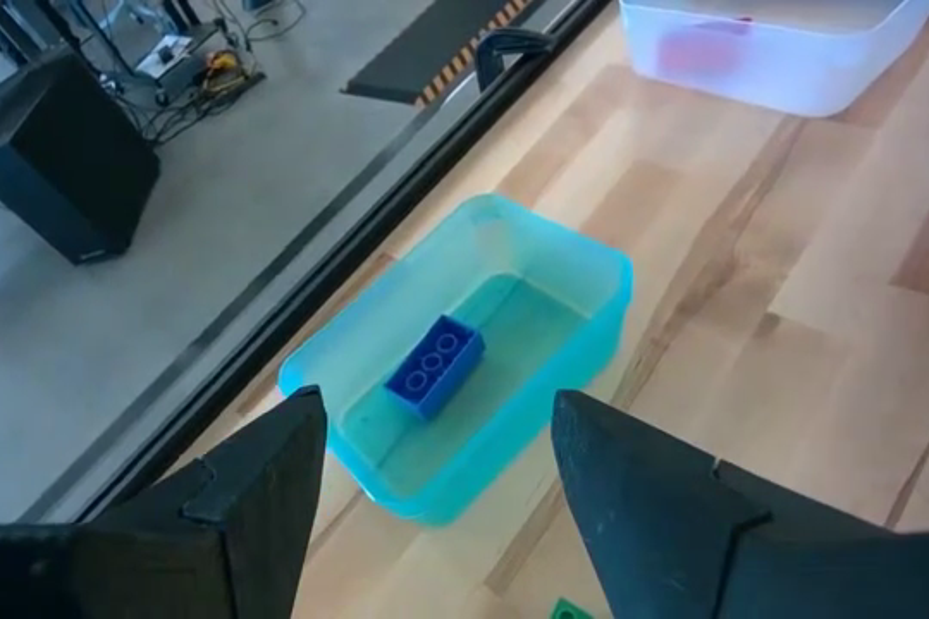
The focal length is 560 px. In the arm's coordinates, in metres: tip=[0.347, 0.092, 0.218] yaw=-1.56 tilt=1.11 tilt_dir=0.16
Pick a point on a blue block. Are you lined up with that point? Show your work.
Blue block: pixel (437, 367)
Where the gripper would land, going straight down: below the picture
Gap right in the picture ≈ -0.034 m
Gap up in the picture ≈ 0.150 m
Picture right, in the arm's axes = (cos(yaw), sin(yaw)) = (cos(-1.56), sin(-1.56)) = (0.011, -1.000)
Picture up, in the arm's axes = (-sin(yaw), cos(yaw)) = (1.000, 0.011)
Move = gap right * picture right + gap up * picture up = -0.034 * (0.011, -1.000) + 0.150 * (1.000, 0.011) = (0.150, 0.036) m
New position = tip + move = (0.347, 0.092) + (0.150, 0.036) = (0.497, 0.128) m
Length of the move = sqrt(0.150^2 + 0.036^2) = 0.154 m
Lined up (within 0.02 m)? 0.154 >= 0.02, so no
